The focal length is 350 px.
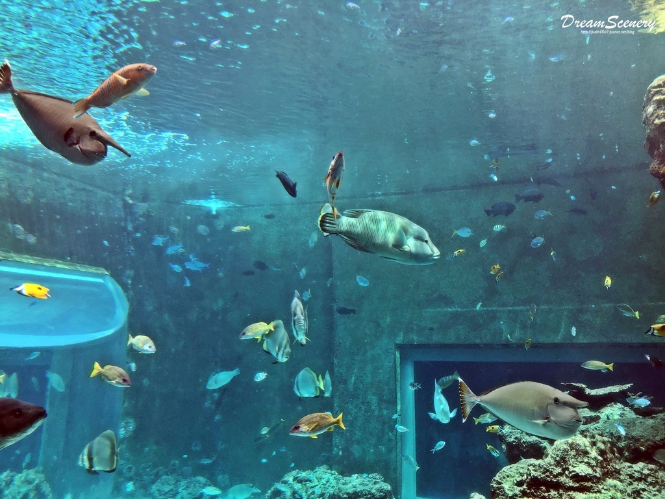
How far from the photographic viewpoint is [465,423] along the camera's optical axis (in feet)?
38.0

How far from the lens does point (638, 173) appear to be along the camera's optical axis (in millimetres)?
9062

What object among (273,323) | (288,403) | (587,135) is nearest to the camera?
(273,323)

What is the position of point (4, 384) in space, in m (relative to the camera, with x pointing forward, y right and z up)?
(10.27, -9.67, -3.99)

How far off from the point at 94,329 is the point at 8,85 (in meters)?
15.0

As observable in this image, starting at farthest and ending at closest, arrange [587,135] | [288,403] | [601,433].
1. [288,403]
2. [587,135]
3. [601,433]

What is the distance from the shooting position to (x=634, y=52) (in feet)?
27.0

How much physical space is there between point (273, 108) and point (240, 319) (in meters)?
8.07

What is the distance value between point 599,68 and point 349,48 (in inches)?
243

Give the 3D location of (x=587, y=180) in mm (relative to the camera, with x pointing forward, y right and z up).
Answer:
(9633, 7045, 1912)

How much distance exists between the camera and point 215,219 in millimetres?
15914

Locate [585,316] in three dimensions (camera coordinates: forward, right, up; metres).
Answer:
(8.70, 6.31, -1.68)

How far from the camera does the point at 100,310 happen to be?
1409cm

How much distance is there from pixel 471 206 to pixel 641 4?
550 centimetres

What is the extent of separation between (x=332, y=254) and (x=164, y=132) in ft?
24.4

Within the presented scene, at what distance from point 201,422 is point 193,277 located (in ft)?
18.5

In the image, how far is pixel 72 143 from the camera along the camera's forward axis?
195cm

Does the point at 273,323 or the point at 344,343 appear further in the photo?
the point at 344,343

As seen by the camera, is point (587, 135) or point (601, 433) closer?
point (601, 433)

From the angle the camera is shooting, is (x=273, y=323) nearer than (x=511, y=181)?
Yes

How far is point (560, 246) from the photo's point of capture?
9469 mm

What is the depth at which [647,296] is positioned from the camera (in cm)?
830

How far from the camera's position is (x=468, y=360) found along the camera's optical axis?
10188mm
